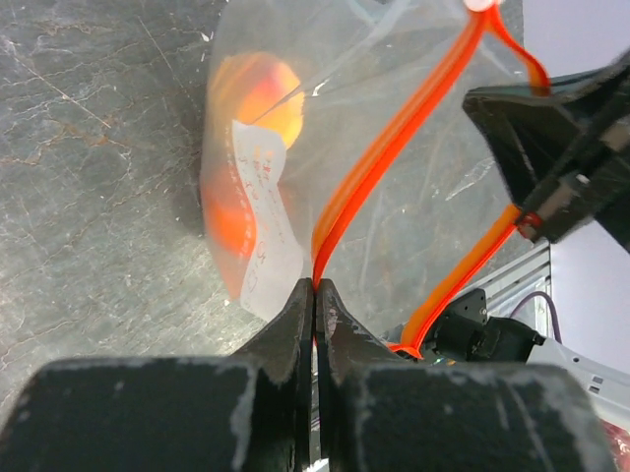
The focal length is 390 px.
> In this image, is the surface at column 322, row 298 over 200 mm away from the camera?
No.
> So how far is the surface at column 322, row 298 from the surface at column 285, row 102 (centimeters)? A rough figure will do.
The distance is about 32 cm.
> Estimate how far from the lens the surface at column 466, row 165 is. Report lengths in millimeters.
Estimated at 559 mm.
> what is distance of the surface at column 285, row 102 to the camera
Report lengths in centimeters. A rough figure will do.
I'd estimate 40 cm.
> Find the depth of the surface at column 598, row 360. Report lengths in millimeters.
Looks like 707 mm.
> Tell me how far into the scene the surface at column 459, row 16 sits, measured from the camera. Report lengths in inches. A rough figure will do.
About 20 in from the camera.
